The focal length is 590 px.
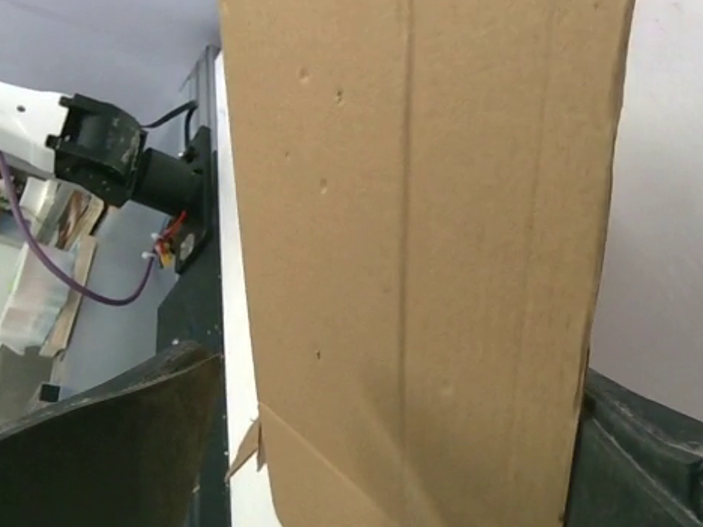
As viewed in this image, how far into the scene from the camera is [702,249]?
0.201 m

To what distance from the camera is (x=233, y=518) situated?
1.291 feet

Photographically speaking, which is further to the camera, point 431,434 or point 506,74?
point 431,434

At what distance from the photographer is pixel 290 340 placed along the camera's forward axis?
148 millimetres

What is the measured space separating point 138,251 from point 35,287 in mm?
261

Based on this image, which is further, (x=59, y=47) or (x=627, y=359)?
(x=59, y=47)

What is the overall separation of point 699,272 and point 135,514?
0.624ft

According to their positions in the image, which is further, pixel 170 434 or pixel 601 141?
pixel 170 434

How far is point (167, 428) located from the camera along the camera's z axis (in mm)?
118

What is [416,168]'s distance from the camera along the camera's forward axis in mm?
102

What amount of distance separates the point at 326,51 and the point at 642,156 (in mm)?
171

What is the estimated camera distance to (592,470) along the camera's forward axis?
0.098 meters

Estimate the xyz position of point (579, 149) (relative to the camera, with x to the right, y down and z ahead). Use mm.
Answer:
(32, -16, 83)

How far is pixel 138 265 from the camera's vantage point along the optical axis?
786 mm

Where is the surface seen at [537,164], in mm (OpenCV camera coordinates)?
(28, -15, 87)

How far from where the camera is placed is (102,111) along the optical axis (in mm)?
593

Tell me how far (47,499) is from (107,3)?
861 millimetres

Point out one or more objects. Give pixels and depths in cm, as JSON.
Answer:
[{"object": "paper box", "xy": [409, 200], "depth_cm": 10.5}]
